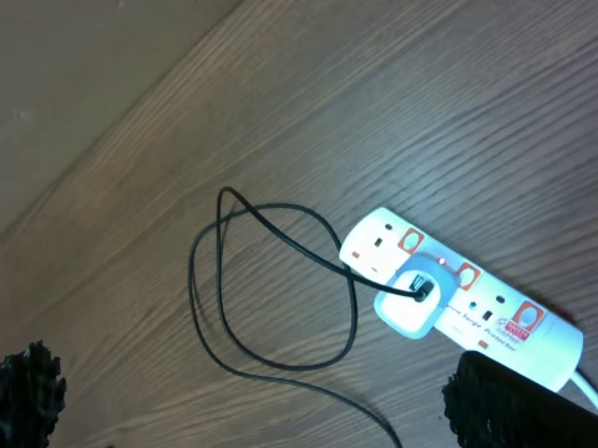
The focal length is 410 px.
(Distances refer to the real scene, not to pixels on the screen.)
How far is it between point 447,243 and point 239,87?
0.934 ft

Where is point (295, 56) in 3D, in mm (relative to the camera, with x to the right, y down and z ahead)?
(-4, -183, 441)

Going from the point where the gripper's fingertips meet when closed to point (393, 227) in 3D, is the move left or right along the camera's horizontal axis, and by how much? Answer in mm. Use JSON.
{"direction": "right", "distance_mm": 95}

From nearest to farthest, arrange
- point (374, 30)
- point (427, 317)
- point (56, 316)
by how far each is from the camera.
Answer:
point (427, 317)
point (374, 30)
point (56, 316)

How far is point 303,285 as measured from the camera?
0.44 meters

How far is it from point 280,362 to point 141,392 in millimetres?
229

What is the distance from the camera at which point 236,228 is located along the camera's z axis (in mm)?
476

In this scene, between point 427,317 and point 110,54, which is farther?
point 110,54

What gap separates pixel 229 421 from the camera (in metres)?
0.49

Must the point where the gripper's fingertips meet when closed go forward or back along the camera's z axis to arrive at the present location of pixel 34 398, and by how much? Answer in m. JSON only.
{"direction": "back", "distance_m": 0.017}

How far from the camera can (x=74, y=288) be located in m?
0.59

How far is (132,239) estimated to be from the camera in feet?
1.78

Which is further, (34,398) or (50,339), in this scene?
(50,339)

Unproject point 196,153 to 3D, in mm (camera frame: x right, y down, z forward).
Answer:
(-129, -88, 496)

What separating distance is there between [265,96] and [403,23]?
15.7 cm

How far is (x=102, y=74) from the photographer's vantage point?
46.1 cm

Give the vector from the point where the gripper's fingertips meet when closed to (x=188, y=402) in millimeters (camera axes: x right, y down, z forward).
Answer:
(-133, 197, 416)

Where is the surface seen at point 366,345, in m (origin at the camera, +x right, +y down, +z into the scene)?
(0.068, 0.124, 0.419)

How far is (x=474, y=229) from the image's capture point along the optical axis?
0.38 m

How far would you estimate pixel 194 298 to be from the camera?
502mm

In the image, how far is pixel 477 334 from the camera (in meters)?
0.36

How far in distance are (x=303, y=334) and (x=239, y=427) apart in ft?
0.49

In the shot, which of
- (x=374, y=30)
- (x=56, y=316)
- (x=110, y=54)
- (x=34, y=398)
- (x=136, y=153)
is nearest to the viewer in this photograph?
(x=34, y=398)

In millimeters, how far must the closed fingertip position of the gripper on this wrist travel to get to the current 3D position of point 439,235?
328

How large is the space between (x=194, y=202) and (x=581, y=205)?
39.0cm

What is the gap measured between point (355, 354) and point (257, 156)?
24.1cm

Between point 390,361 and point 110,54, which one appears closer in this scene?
point 390,361
